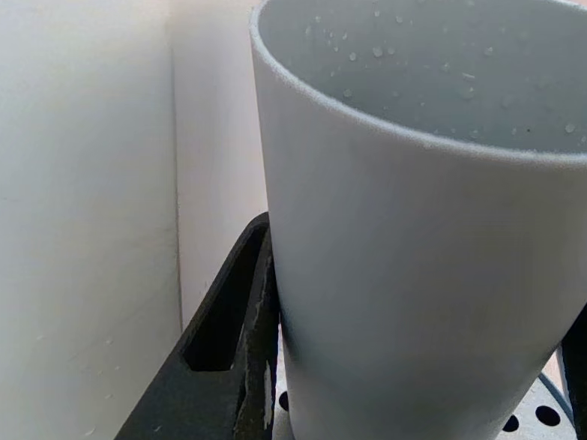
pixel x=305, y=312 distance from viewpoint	0.09 metres
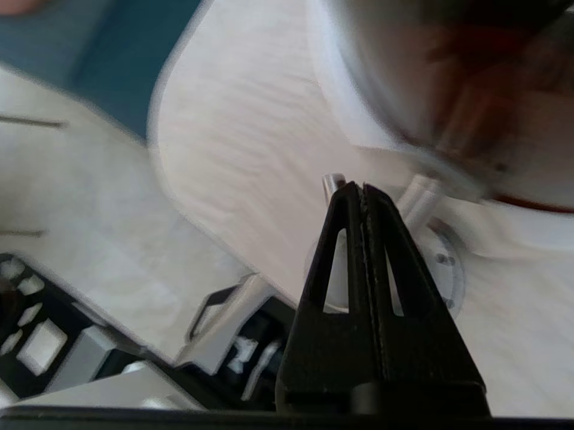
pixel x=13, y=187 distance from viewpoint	1.73 metres
